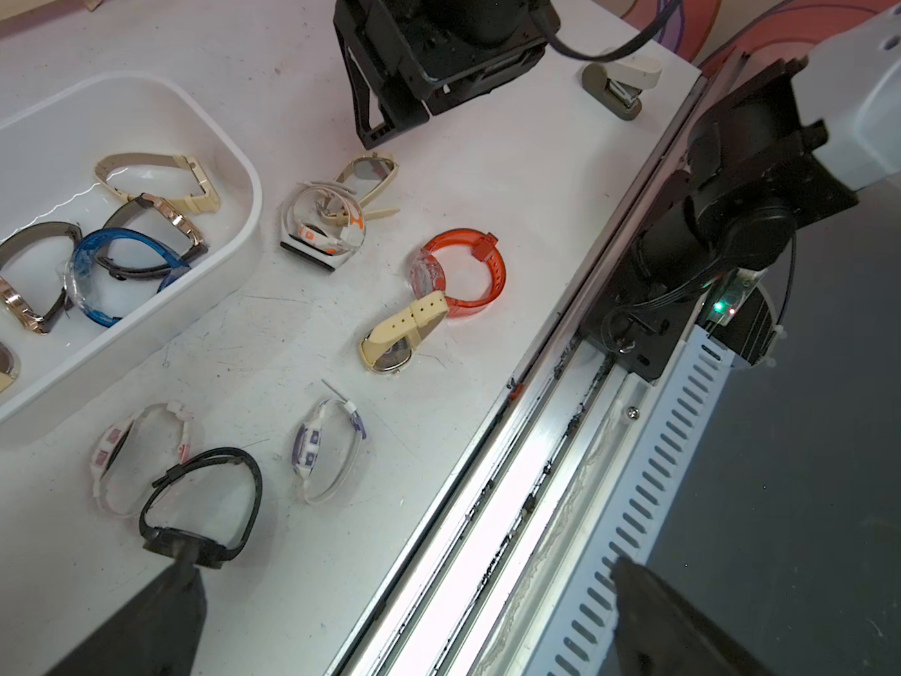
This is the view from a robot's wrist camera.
Operator: If this photo were rotated 90 degrees clockwise, would the cream strap watch at 404,327 end up below or above the pink-and-white watch at 109,449?
Robot: below
Operator: If a cursor that belongs on the pink-and-white watch at 109,449 sat on the purple-and-white watch at 309,449 instead, which way would it be off, left or right?
Robot: right
Operator: If you pan a magnifier downward starting at the photo's top edge, which of the black watch at 182,542 or the cream strap watch at 404,327 does it pass over first?
Robot: the cream strap watch
Operator: If the image were spun a whole turn in its own plane, would the black watch at 182,542 lie to the right or left of the cream strap watch at 404,327?
Robot: left
Operator: Which vertical rule-of-thirds line is the purple-and-white watch at 309,449 farther from: right or left?
Robot: right
Operator: To crop the purple-and-white watch at 309,449 out of the photo while keeping the cream strap watch at 404,327, which edge should you trim from: top or bottom?
Robot: bottom
